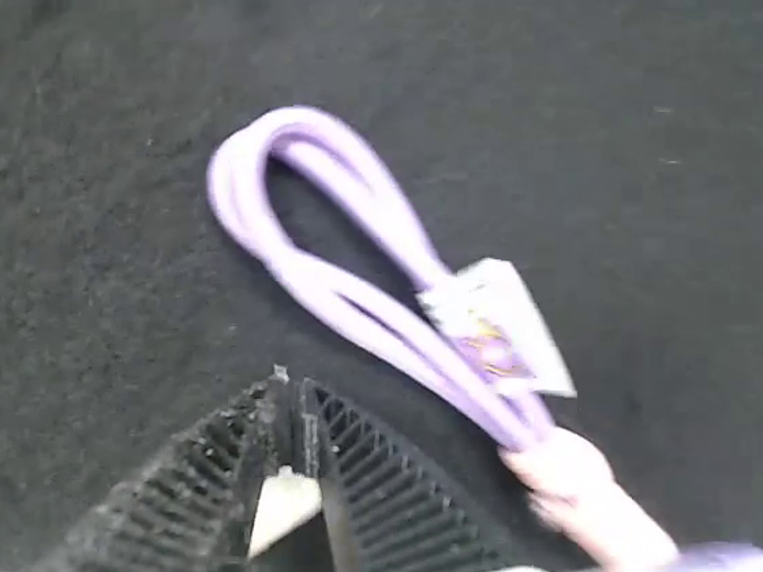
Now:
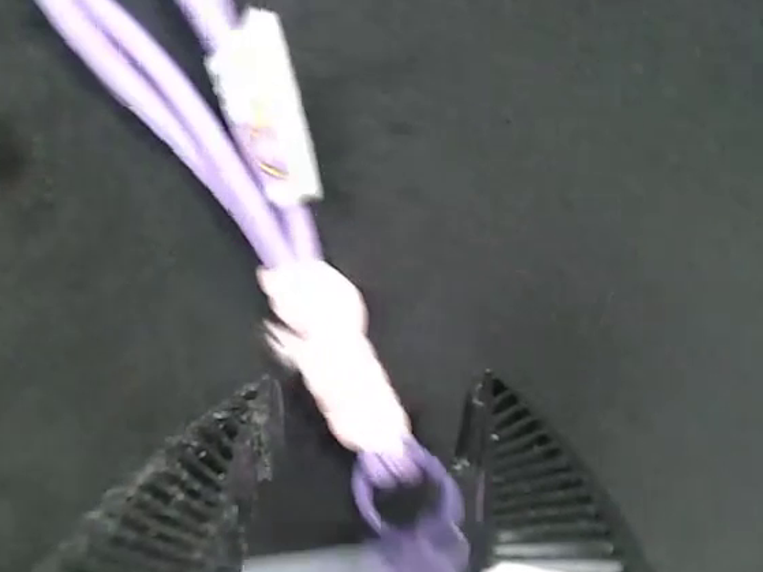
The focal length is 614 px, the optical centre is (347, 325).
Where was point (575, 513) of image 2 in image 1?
on the gripper
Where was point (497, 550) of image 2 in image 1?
on the gripper
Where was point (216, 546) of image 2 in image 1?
on the gripper
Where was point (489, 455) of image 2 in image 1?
on the gripper
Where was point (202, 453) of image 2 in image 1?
on the gripper
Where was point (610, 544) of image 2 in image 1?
on the gripper
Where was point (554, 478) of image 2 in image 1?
on the gripper
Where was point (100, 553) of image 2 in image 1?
on the gripper
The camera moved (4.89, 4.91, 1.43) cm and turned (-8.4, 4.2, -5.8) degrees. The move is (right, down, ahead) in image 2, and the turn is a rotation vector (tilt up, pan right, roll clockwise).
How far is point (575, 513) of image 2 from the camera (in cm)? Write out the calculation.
Same point in image 1: it moves with the camera, so can't triangulate
Depth by eye: about 9.2 cm
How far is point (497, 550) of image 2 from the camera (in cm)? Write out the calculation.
Same point in image 1: it moves with the camera, so can't triangulate
Depth by eye: about 8.7 cm
